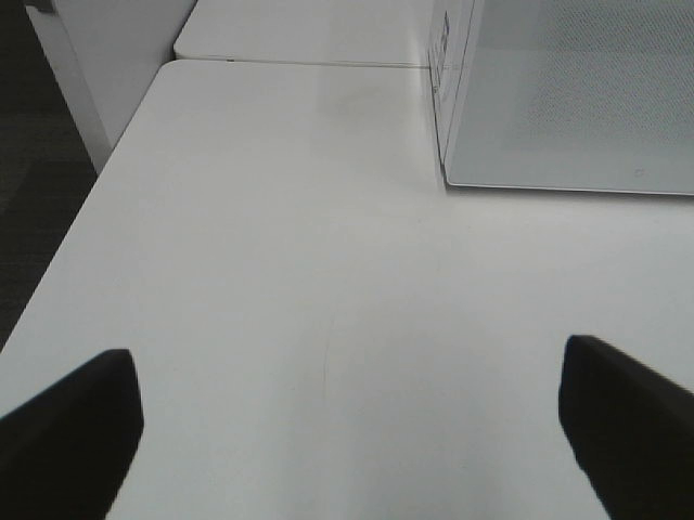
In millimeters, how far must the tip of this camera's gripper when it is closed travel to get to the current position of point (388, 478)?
263

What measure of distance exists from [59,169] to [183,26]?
1.147 m

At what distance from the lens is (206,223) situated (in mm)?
507

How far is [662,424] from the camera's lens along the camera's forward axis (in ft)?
0.284

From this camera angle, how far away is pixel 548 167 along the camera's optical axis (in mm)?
506

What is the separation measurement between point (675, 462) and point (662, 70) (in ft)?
1.406

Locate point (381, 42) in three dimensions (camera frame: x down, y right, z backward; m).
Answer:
(-0.266, 0.050, -0.737)

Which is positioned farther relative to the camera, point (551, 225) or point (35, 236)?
point (35, 236)

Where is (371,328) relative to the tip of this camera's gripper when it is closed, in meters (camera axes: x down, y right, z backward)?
(0.042, 0.021, -0.307)

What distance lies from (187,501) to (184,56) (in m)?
0.562

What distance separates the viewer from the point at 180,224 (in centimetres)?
50.5

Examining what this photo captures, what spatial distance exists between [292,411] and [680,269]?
0.356 m

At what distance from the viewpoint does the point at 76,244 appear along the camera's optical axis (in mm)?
488

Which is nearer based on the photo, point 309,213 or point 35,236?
point 309,213

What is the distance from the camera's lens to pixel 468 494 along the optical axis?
34.4cm

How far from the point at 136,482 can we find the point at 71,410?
11.74 inches

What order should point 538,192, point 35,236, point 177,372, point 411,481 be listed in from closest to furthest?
point 411,481, point 177,372, point 538,192, point 35,236

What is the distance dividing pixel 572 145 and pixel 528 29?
12.8 cm

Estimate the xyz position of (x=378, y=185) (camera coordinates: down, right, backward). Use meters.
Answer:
(-0.052, 0.035, -0.544)

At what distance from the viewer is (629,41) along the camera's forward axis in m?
0.409

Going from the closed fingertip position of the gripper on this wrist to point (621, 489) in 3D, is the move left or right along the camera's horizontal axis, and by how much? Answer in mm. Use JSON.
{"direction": "right", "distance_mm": 51}

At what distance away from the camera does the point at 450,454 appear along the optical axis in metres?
0.361

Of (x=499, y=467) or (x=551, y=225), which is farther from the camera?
(x=551, y=225)

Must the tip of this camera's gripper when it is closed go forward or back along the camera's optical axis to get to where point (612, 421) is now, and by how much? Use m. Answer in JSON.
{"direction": "back", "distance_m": 0.020}

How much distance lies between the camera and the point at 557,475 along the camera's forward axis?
353 mm

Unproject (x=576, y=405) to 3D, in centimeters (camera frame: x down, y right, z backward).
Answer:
(3.6, 4.9, -11.4)

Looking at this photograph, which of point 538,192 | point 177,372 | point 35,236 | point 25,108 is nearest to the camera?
point 177,372
